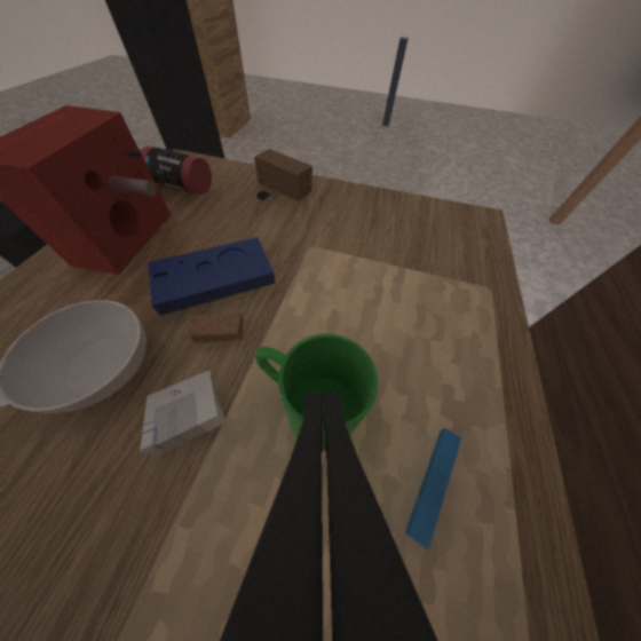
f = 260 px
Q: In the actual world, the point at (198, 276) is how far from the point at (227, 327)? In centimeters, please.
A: 8.9
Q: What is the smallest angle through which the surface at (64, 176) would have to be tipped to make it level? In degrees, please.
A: 90
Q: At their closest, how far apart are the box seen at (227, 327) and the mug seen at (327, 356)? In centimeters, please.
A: 6.0
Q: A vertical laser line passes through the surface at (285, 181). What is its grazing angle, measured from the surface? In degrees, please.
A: 0
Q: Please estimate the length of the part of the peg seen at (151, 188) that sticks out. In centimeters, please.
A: 4.8
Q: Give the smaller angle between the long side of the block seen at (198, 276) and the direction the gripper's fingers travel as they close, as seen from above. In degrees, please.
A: 22
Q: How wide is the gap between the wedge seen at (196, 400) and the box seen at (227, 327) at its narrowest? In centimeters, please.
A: 3.5
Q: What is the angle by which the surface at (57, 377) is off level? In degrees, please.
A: 36
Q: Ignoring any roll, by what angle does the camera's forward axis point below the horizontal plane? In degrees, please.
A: 56
